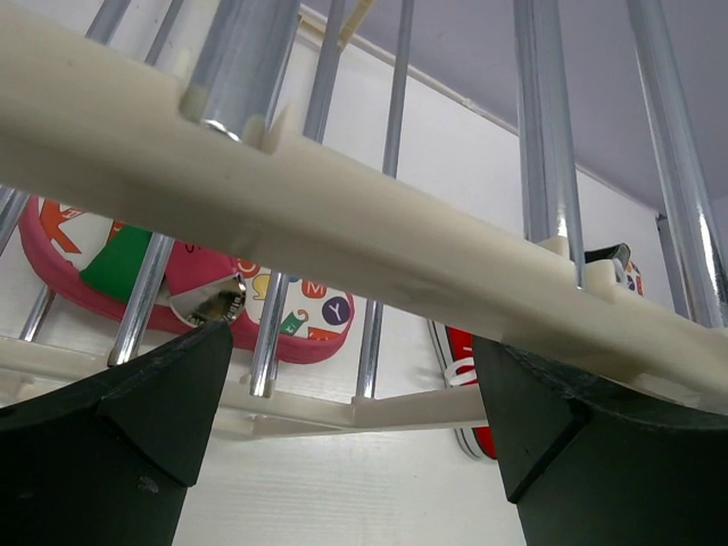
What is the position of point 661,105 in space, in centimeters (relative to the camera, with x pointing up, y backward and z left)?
(4.8, -12.0, -8.0)

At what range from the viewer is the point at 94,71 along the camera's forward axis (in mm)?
40

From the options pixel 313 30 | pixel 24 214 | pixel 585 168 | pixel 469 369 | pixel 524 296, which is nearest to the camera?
pixel 524 296

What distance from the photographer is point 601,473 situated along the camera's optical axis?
0.069 meters

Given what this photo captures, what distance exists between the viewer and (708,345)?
8.4cm

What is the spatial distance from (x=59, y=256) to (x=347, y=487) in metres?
0.293

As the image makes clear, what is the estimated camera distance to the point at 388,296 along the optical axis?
6.1 cm

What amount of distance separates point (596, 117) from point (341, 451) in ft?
2.139

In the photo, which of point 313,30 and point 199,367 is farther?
point 313,30

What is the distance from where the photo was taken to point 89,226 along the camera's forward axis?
286 mm

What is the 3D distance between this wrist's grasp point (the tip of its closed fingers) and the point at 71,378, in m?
0.112

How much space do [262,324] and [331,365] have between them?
0.749ft

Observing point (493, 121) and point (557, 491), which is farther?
point (493, 121)

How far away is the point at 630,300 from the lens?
74 millimetres

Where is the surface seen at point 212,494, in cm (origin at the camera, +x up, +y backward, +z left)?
(-16.6, -34.1, 12.0)

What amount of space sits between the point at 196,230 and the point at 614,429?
6.4 cm

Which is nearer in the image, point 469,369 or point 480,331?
point 480,331

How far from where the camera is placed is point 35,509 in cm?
6.4

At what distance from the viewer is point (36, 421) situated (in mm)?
67

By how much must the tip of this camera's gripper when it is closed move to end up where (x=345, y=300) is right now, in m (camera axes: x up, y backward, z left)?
(-0.002, -0.223, 0.012)

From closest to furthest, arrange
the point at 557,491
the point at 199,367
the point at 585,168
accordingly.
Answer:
1. the point at 557,491
2. the point at 199,367
3. the point at 585,168

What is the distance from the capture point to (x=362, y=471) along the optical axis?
40.9cm

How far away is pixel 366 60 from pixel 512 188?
277mm

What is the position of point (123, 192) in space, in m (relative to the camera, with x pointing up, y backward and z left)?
(0.009, -0.044, 0.024)

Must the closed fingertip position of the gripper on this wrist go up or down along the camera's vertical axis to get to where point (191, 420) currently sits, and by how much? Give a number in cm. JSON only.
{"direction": "down", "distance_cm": 2.1}

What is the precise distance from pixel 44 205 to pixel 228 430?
20.0 centimetres

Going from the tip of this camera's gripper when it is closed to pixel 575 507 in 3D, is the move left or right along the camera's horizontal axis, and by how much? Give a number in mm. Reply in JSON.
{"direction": "right", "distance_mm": 43}
